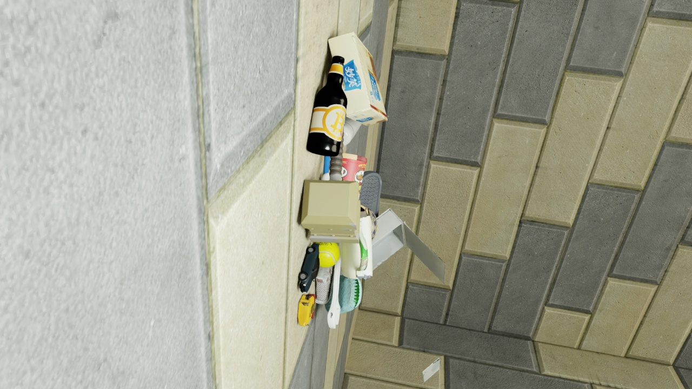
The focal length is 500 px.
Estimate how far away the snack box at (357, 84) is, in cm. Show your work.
Edge pixels: (346, 33), (369, 124)
True span ≈ 19.5 cm
Apparent span = √((369 - 346)² + (124 - 33)²) = 94 px
Distance from the camera = focal length · true span / apparent span = 500 · 19.5 / 94 = 103.7 cm
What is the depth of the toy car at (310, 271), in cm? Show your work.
Edge pixels: (317, 243), (302, 292)
True span ≈ 10.9 cm
Apparent span = √((317 - 302)² + (292 - 243)²) = 51 px
Distance from the camera = focal length · true span / apparent span = 500 · 10.9 / 51 = 106.9 cm
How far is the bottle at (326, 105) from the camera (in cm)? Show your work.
Edge pixels: (338, 56), (322, 156)
True span ≈ 18.5 cm
Apparent span = √((338 - 322)² + (156 - 56)²) = 101 px
Distance from the camera = focal length · true span / apparent span = 500 · 18.5 / 101 = 91.6 cm
